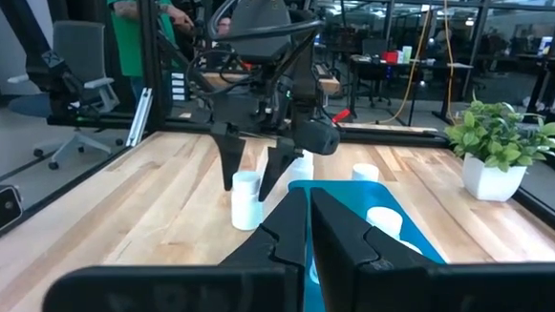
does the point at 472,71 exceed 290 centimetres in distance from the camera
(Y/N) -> Y
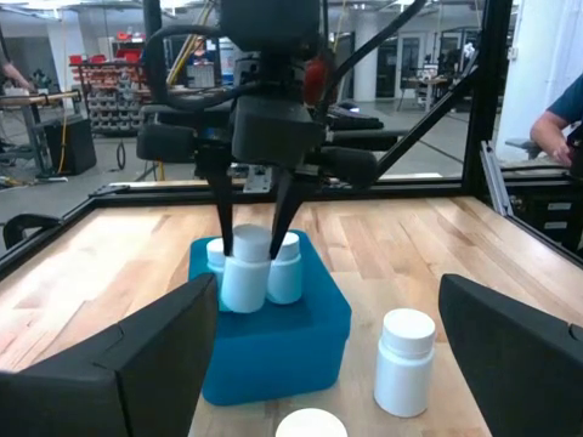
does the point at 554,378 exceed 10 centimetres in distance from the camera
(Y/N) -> N
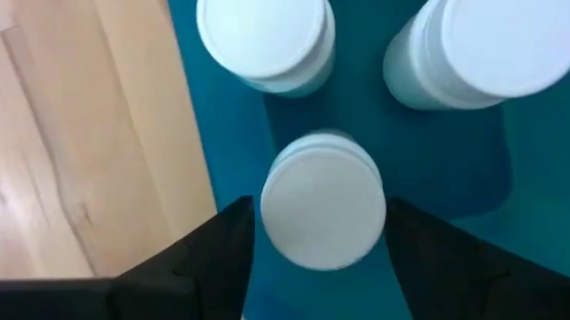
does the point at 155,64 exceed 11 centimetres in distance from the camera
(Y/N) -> Y
